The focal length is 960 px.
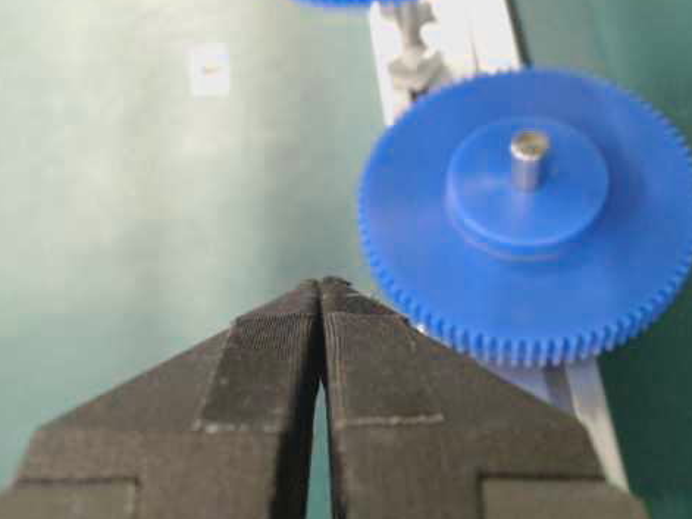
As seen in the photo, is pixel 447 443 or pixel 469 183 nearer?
pixel 447 443

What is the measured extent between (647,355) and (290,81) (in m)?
0.202

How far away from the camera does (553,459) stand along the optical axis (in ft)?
0.285

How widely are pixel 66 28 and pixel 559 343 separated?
30.7 centimetres

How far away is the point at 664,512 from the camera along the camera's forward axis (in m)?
0.323

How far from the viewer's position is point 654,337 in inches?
14.00

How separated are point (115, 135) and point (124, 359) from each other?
0.115 m

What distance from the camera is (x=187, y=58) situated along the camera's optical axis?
460 mm

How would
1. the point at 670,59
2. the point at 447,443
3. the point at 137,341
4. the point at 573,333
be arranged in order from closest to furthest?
the point at 447,443, the point at 573,333, the point at 137,341, the point at 670,59

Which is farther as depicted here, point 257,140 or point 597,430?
point 257,140

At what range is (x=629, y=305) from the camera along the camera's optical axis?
0.309 m

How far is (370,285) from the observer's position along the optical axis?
1.259 ft

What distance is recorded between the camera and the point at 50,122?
45.1 centimetres

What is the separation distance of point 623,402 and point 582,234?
69mm

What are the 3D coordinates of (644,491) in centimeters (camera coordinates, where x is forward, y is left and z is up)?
(32.7, -10.3, -8.0)

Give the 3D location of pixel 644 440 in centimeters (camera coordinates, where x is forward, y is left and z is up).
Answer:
(33.6, -10.5, -6.4)

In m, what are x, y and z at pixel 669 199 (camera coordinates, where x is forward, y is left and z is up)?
(0.326, -0.110, 0.021)

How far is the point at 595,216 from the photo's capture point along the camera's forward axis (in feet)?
1.035

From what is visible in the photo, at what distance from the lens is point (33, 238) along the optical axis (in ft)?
1.371

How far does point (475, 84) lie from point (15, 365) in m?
0.214

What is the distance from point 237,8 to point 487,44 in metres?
0.134

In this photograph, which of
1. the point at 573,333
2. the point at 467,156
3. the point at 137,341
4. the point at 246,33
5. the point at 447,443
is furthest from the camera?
the point at 246,33

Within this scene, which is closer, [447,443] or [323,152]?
[447,443]
